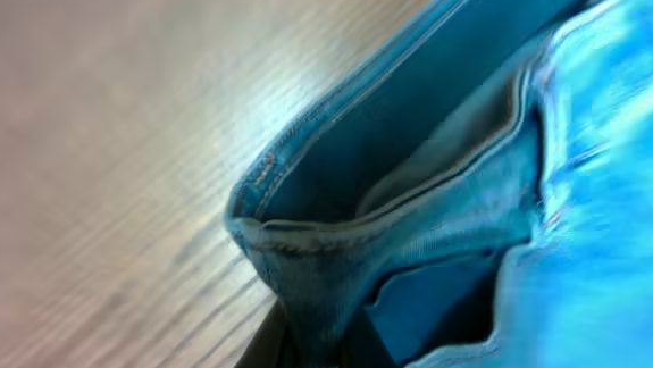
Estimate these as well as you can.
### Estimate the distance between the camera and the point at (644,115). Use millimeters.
150

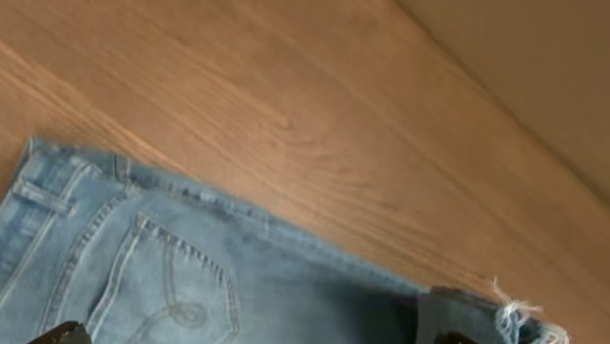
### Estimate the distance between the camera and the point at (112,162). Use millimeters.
409

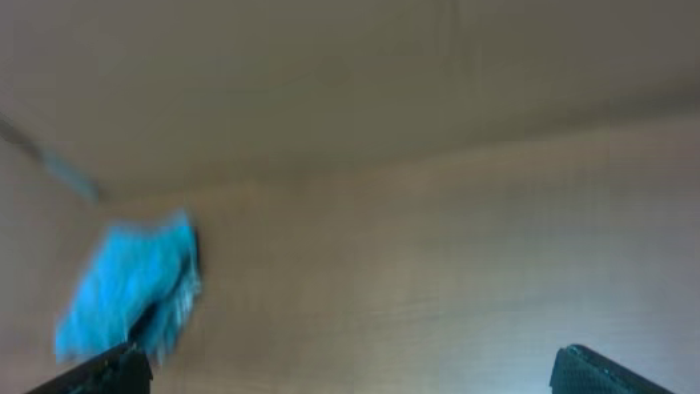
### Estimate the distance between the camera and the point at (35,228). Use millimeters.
927

